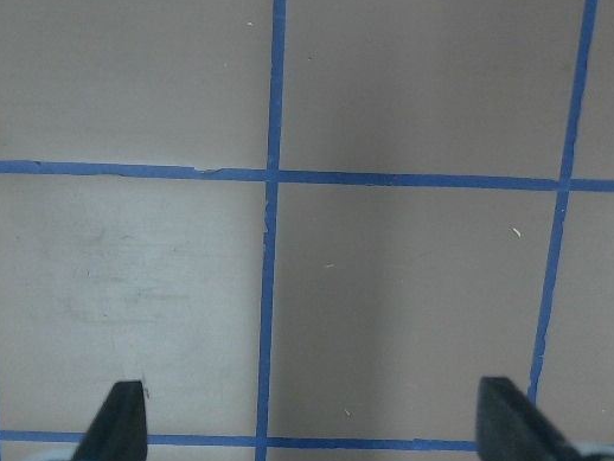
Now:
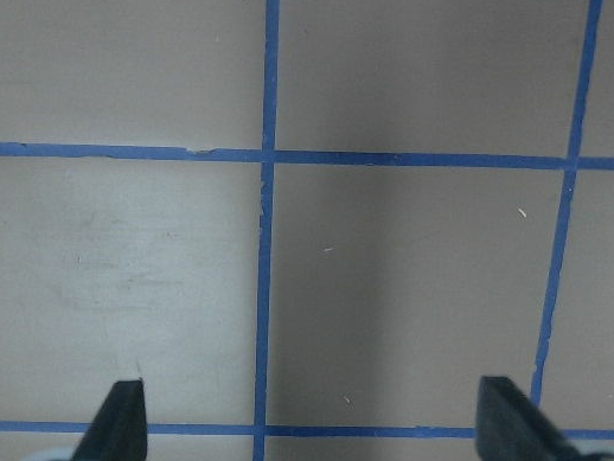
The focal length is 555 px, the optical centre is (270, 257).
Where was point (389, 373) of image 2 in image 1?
[388, 387]
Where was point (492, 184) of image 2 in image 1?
[488, 204]
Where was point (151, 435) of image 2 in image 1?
[154, 445]
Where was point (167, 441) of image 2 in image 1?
[171, 452]
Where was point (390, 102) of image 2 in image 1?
[390, 125]
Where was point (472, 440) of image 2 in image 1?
[470, 452]
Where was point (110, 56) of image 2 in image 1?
[123, 79]
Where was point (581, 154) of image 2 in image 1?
[573, 176]
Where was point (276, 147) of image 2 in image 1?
[280, 167]
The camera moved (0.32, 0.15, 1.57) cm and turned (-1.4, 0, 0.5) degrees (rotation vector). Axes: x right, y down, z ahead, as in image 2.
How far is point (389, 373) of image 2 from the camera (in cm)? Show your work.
Match in image 1: (388, 387)
Lens distortion: small
Without the rotation = (388, 387) rotated by (1.4, 0, -0.5) degrees = (388, 372)
Disparity in x = 388 - 389 = -1 px, too small to triangulate
Depth ≈ 47.4 cm
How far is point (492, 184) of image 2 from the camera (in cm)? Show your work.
Match in image 1: (488, 204)
Lens distortion: small
Without the rotation = (488, 204) rotated by (1.4, 0, -0.5) degrees = (488, 188)
Disparity in x = 488 - 492 = -4 px, too small to triangulate
Depth ≈ 43.5 cm
